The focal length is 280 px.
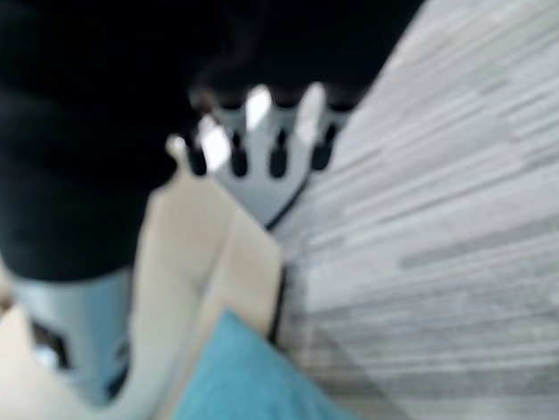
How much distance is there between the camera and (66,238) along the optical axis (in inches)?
2.50

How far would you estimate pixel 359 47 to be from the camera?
7.8cm

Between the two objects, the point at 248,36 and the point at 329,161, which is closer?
the point at 248,36

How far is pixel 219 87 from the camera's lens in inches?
3.49

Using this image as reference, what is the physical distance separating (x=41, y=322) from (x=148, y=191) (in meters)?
0.044

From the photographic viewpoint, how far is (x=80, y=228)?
64 millimetres

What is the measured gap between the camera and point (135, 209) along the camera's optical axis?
0.233ft

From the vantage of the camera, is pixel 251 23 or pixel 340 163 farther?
pixel 340 163

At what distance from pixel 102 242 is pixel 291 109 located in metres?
0.098

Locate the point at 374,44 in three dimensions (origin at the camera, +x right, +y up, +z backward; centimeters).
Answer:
(2.5, 4.3, -7.8)

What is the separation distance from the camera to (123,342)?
3.28 inches

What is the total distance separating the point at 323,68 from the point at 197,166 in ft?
0.335

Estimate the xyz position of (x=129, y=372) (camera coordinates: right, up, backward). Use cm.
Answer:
(-5.1, -5.5, -9.0)

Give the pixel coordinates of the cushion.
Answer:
(252, 381)

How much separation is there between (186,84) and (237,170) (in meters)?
0.106

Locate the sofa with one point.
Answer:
(199, 255)

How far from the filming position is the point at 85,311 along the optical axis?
7.1 centimetres

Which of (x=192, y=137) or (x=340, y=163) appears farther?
(x=340, y=163)

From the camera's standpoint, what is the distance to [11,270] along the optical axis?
0.208ft
